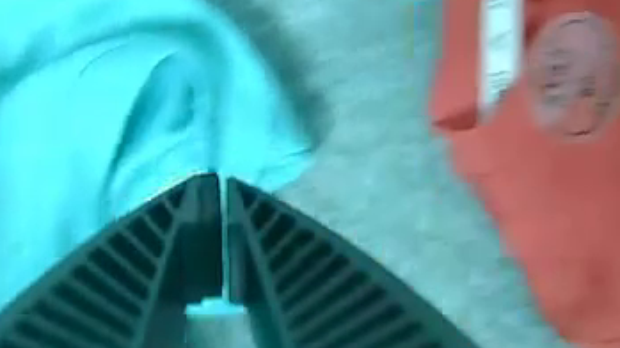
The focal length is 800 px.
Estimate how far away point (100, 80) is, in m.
0.240
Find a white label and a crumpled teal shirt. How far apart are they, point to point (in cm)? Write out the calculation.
White label: at (505, 38), depth ≈ 23.9 cm
Crumpled teal shirt: at (41, 114), depth ≈ 23.9 cm
Offset in the image plane ≈ 14.0 cm
Depth offset = 23.9 - 23.9 = 0.0 cm
Distance = √(offset in the image plane² + depth offset²) = √(14.0² + 0.0²) = 14.0 cm
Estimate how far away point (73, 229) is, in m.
0.240
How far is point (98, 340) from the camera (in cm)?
9.2
